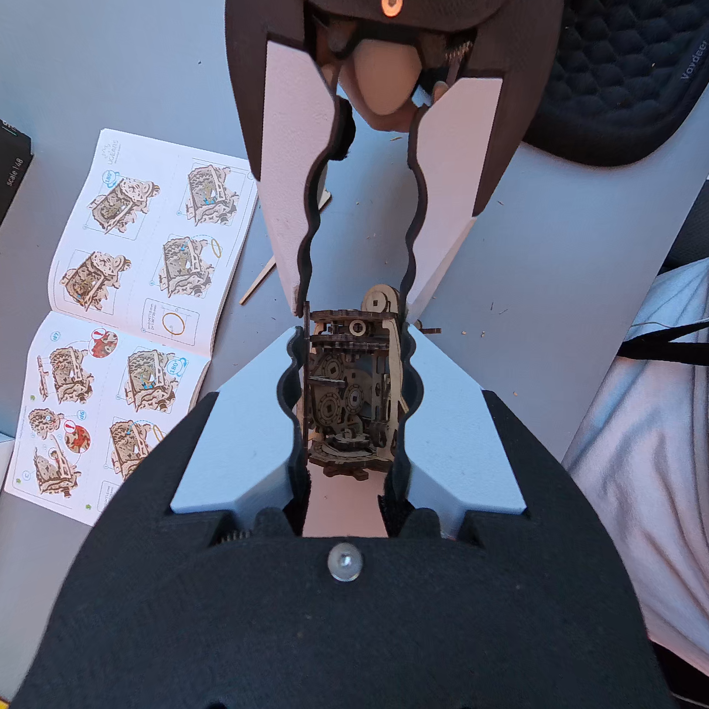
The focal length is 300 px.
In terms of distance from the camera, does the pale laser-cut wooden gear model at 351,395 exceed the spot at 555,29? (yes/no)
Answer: Yes.
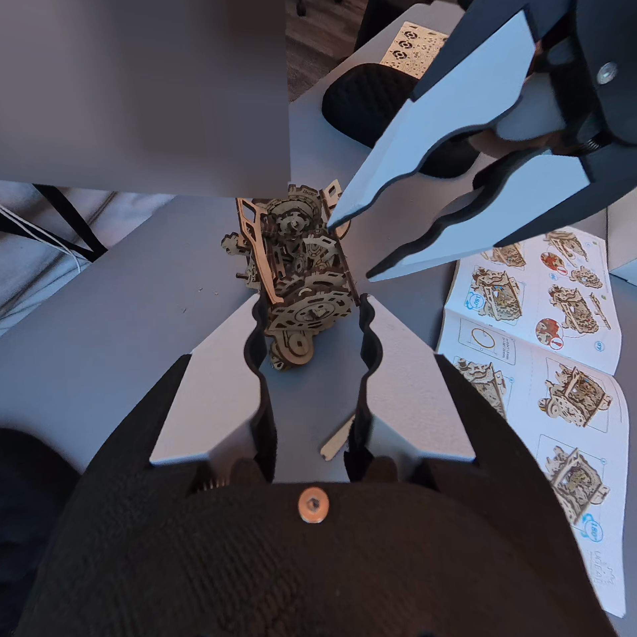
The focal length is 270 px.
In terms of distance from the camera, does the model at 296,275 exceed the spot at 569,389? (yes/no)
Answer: No.
